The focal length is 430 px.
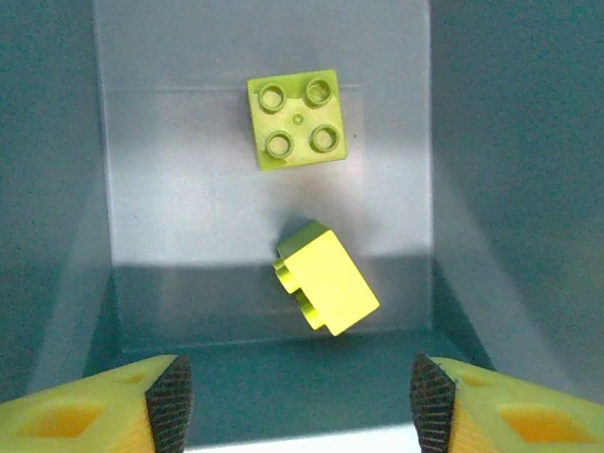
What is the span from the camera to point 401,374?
0.497ft

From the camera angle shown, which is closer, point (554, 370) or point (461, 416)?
point (461, 416)

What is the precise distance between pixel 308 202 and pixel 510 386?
11.0cm

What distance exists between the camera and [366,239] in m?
0.177

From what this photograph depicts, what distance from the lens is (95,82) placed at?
0.150 meters

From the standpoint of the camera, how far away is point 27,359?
0.322 ft

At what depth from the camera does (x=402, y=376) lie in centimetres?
15.0

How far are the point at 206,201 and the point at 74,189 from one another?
49 millimetres

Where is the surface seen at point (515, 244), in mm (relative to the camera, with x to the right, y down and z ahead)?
(63, 5, 127)

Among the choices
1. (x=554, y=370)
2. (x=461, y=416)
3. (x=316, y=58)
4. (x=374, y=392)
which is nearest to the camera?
(x=461, y=416)

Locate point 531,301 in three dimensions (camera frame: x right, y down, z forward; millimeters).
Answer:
(65, 21, 121)

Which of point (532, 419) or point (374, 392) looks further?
point (374, 392)

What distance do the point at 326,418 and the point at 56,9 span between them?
144 mm

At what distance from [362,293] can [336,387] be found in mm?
32

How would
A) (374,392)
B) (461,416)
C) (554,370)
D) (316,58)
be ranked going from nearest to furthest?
1. (461,416)
2. (554,370)
3. (374,392)
4. (316,58)

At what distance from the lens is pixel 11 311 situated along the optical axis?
0.092 m

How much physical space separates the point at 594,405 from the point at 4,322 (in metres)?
0.112

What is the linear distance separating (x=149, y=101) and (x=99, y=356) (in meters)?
0.093

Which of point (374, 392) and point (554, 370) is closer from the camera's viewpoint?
point (554, 370)

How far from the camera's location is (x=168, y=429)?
0.261ft

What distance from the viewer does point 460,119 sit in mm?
154

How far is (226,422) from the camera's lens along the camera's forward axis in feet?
0.420

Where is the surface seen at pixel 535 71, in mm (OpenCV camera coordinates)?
(63, -42, 115)
